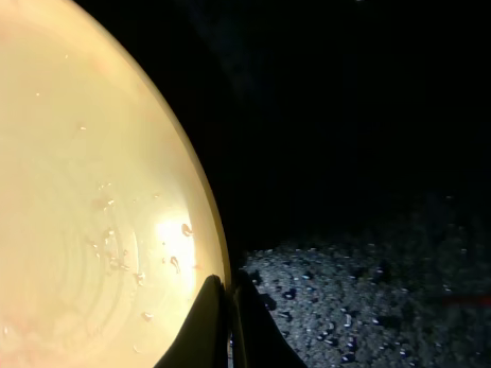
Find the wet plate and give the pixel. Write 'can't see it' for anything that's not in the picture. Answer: (20, 177)
